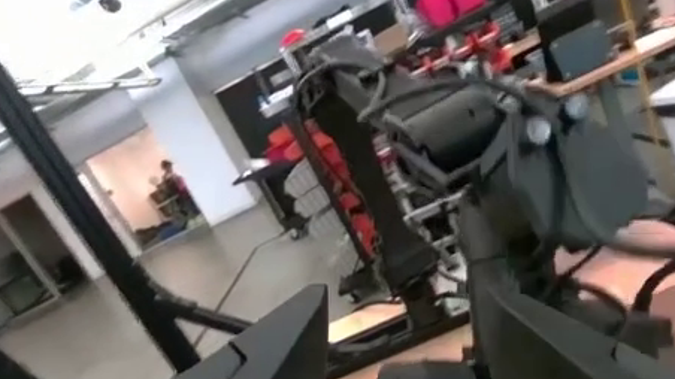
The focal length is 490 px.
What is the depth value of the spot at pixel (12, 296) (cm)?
496.8 cm.
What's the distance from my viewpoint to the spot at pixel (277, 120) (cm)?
272.5 cm.
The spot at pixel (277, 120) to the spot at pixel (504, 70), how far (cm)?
122.8 cm.
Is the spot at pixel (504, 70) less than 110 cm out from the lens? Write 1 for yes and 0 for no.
0
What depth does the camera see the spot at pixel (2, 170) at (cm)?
491.3 cm.
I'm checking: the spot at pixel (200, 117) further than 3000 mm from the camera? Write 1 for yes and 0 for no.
1
